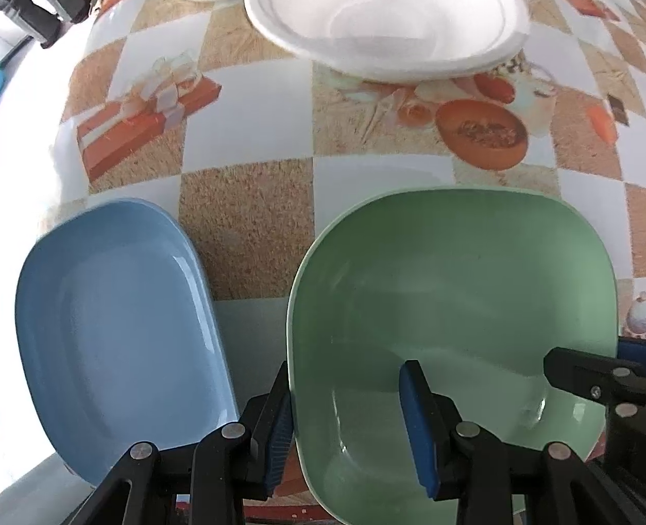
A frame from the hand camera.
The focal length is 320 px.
**Question:** Estimate the camera's range to the spot at pixel <421, 174>. Report lengths in metres. A rough figure will do. Return JSON.
**Answer:** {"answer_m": 0.15}

**Question:** In terms of distance from the camera, by what margin does the spot at pixel <115, 261> exceed the spot at pixel <379, 298>, in metres? A rough figure will do. Return JSON.
**Answer:** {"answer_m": 0.03}

**Question:** What depth would a depth sensor at the camera report for the spot at pixel <479, 339>, in metres? A rough figure will do. Return JSON.
**Answer:** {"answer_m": 0.12}

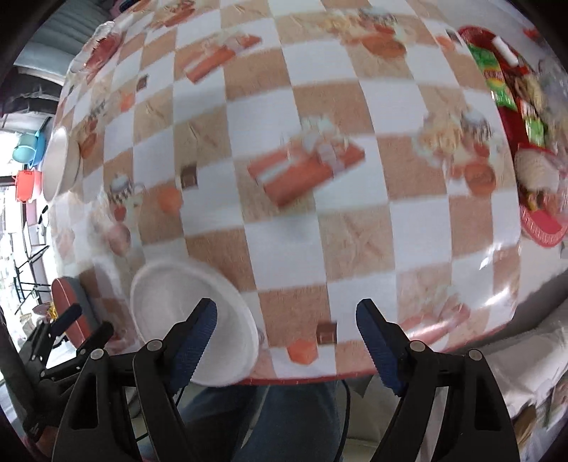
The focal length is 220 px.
**Question:** Estimate the camera's range to the spot at pixel <319, 286>. Report lengths in metres. A rough figure will do. Return JSON.
**Answer:** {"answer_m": 0.20}

**Question:** What depth would a depth sensor at the camera report for the spot at pixel <227, 65>, in metres? A rough figure will do. Return JSON.
**Answer:** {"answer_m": 0.18}

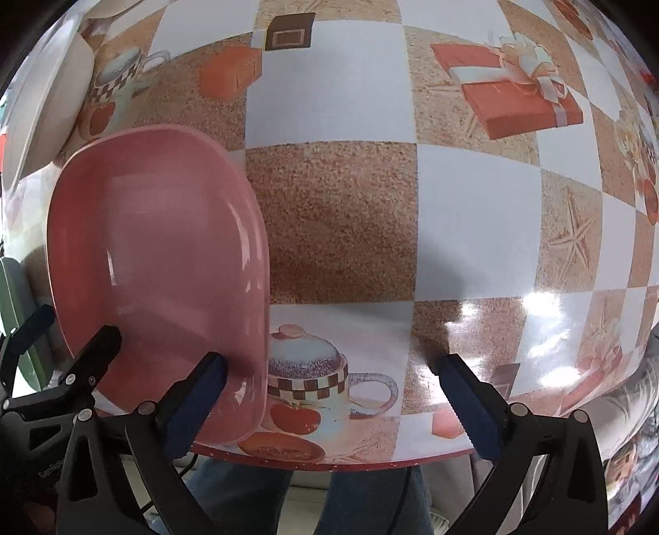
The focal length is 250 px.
**Question:** Estimate the camera's range to the spot at pixel <342, 450>. Report lengths in metres. A rough figure will do. Return JSON.
**Answer:** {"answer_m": 0.16}

**Question:** What depth would a depth sensor at the camera report for the spot at pixel <293, 174>, in metres? A rough figure will do. Return JSON.
**Answer:** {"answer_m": 0.11}

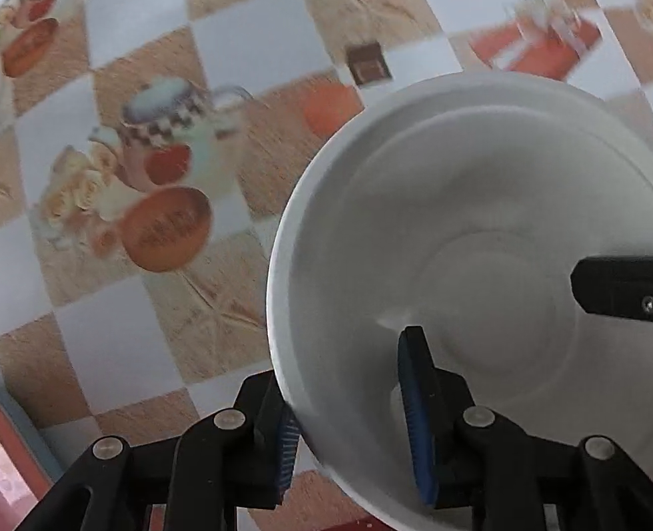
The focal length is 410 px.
**Question:** Estimate the camera's range to the spot at pixel <326, 294>. Report lengths in metres. A rough figure will do. Return JSON.
**Answer:** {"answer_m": 0.11}

**Question:** What depth would a depth sensor at the camera report for the spot at pixel <245, 499>, in metres? A rough figure will do. Return JSON.
**Answer:** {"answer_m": 0.07}

